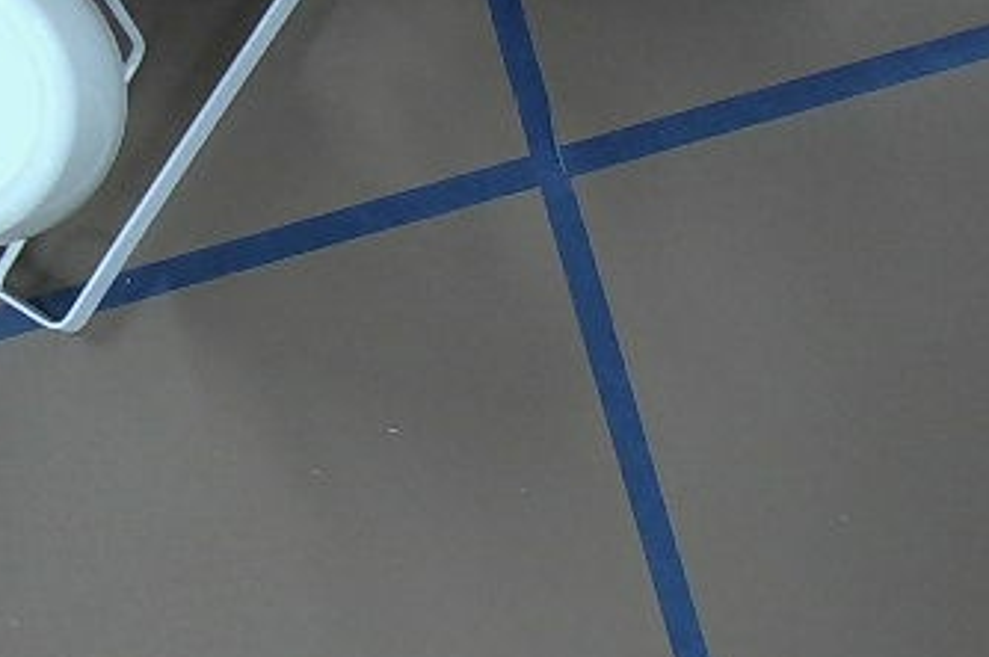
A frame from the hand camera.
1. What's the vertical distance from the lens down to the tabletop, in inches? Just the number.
16.3
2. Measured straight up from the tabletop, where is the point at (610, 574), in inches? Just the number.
0.0
